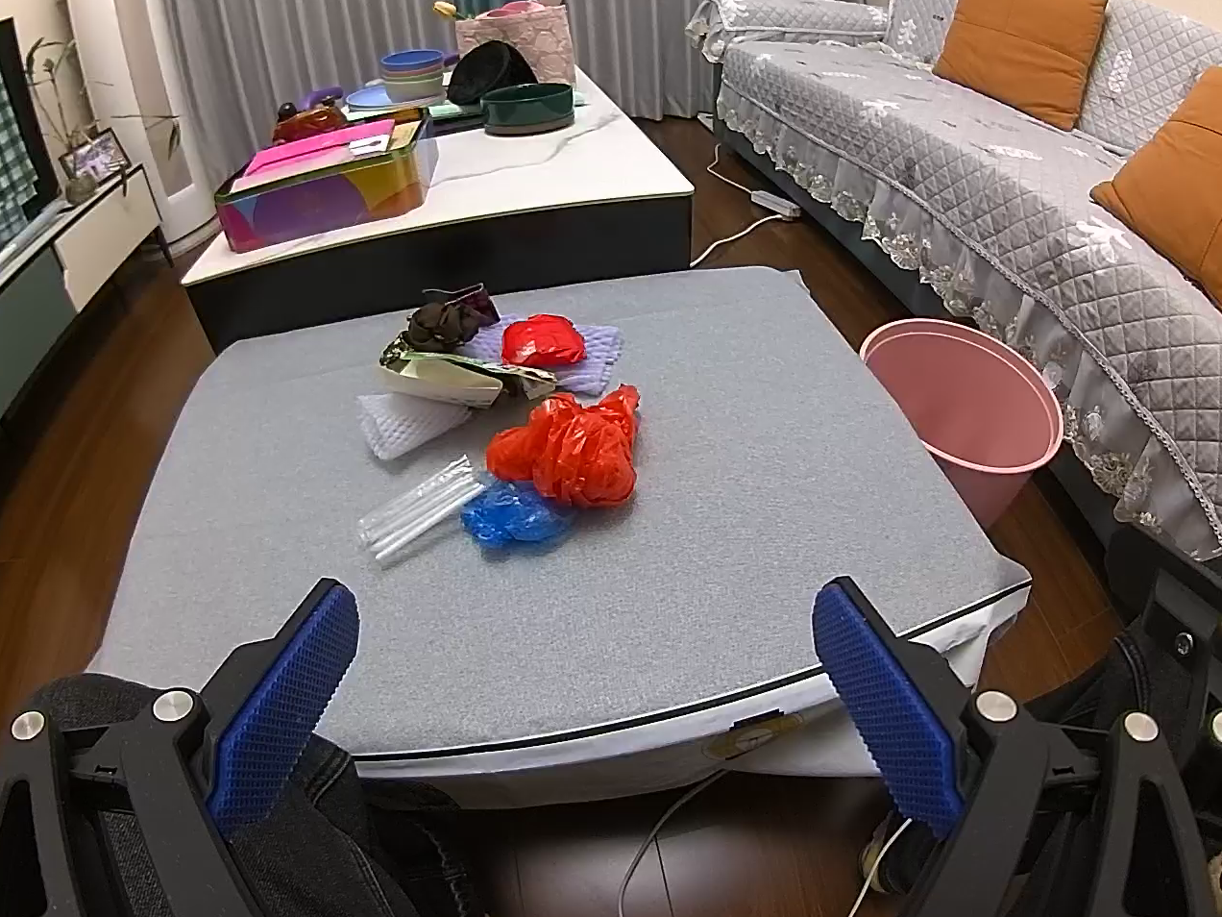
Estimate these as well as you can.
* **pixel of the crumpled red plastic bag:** (574, 451)
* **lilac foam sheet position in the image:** (598, 359)
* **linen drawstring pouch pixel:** No linen drawstring pouch in this image
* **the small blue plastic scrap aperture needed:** 4.1 cm
